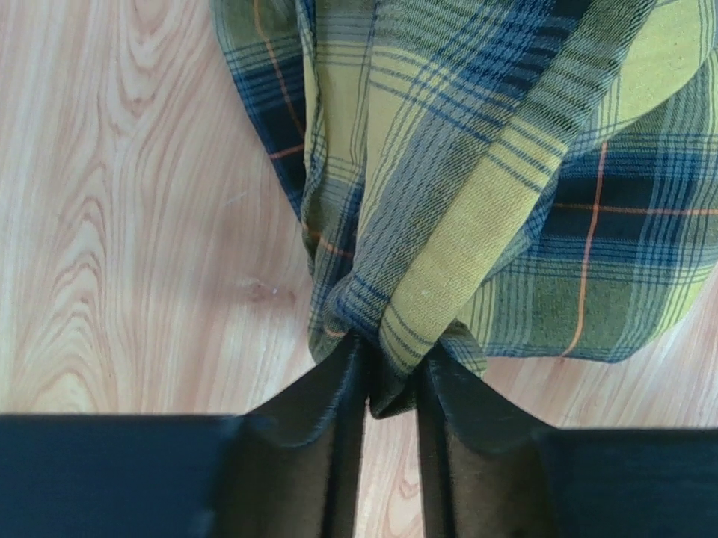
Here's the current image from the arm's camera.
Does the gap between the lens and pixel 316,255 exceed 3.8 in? yes
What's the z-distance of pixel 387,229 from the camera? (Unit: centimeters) 12.7 cm
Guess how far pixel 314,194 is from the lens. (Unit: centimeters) 22.5 cm
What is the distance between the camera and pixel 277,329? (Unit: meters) 0.274 m
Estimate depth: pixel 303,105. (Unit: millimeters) 225 mm
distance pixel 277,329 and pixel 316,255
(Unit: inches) 2.6 in
